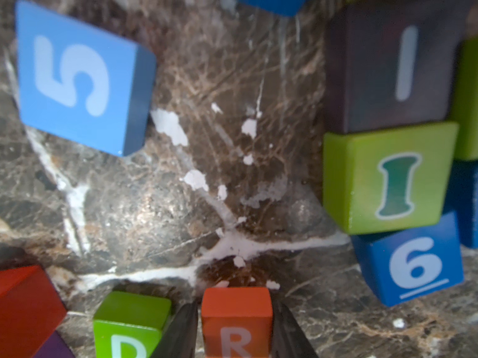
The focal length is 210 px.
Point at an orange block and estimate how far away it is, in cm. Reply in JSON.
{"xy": [237, 311], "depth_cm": 8.1}
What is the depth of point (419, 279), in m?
0.07
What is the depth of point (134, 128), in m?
0.07
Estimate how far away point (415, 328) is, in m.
0.10
